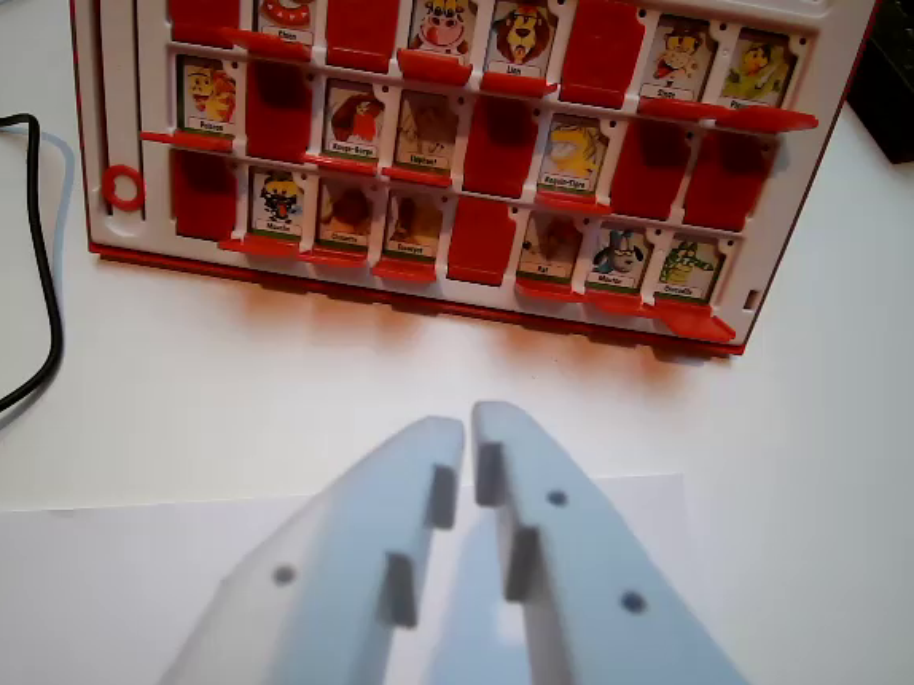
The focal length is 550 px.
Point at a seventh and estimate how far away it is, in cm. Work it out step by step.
Pixel: (620, 258)
Opposite edges: (613, 291), (628, 229)
Apparent size = sqrt((628 - 613)**2 + (291 - 229)**2) = 64 px
Actual size ~ 2.8 cm
Distance from the camera = focal length * actual size / apparent size = 550 * 2.8 / 64 = 24.1 cm
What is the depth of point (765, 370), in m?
0.259
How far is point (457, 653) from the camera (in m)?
0.200
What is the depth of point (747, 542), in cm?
22.7
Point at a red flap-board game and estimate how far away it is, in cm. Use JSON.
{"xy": [134, 239], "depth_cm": 26.2}
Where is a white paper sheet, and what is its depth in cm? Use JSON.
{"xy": [86, 606], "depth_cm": 20.9}
